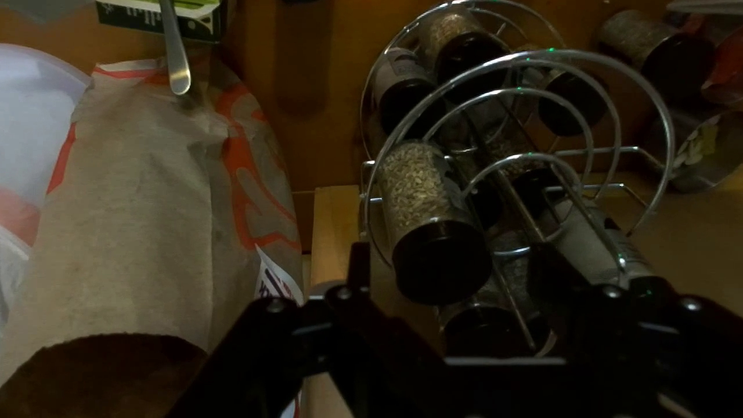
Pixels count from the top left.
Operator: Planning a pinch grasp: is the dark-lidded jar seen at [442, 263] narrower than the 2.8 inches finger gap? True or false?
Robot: True.
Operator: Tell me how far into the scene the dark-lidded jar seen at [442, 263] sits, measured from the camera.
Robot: 7.2 inches.
